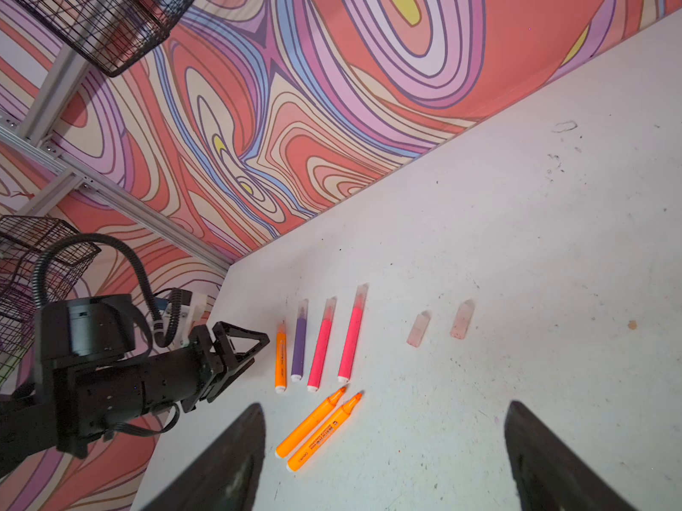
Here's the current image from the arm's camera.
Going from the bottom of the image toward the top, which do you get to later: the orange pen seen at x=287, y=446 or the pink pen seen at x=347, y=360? the pink pen
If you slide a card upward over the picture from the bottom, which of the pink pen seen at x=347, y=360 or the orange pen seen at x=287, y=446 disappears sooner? the orange pen
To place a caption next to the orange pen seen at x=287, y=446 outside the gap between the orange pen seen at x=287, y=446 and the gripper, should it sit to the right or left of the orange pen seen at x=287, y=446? left
